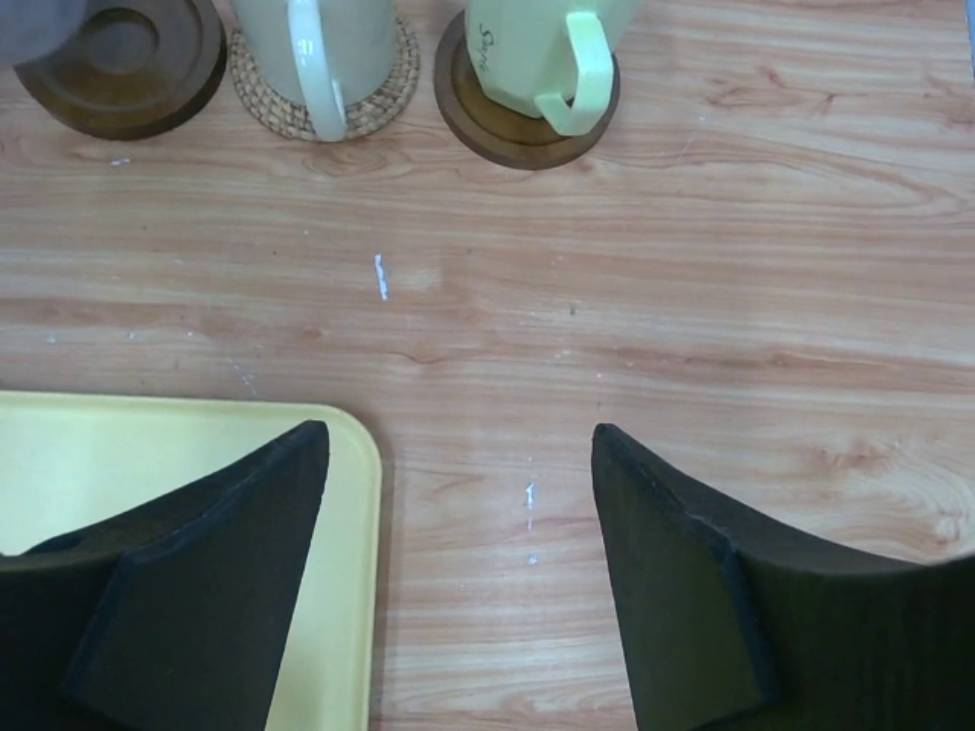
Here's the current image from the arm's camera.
**Question:** is the dark coaster at column 143, row 64 sitting to the left of the fingers?
a) Yes b) No
**Answer:** a

**Question:** After a forward step of 40 centimeters, would the gripper's fingertips sit beyond the dark coaster at column 143, row 64?
a) Yes b) No
**Answer:** a

**Question:** Keeping the gripper fixed, which way in the image must the bare tan woven coaster at column 285, row 118 be moved to line up with it: left or right?
a) right b) left
**Answer:** a

**Question:** Moving the gripper 50 centimeters ahead, are its fingertips carried past the bare tan woven coaster at column 285, row 118?
a) No b) Yes
**Answer:** b

